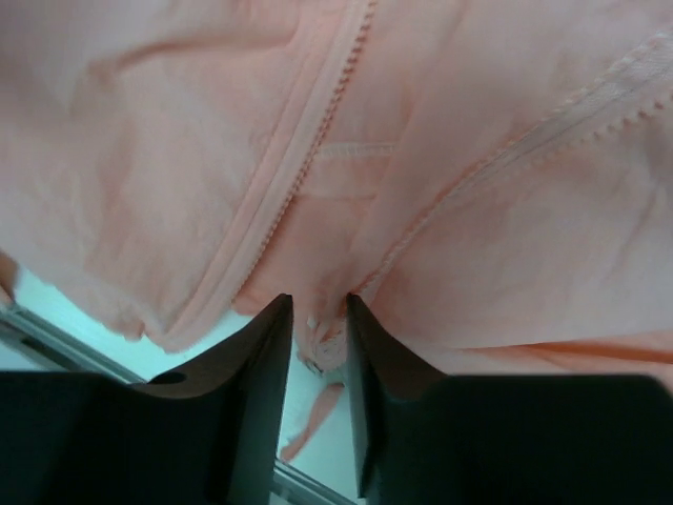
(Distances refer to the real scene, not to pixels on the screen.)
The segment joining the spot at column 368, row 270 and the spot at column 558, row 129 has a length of 8.1 cm.
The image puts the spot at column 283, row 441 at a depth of 24.1 cm.
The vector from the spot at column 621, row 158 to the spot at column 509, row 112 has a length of 3.4 cm.
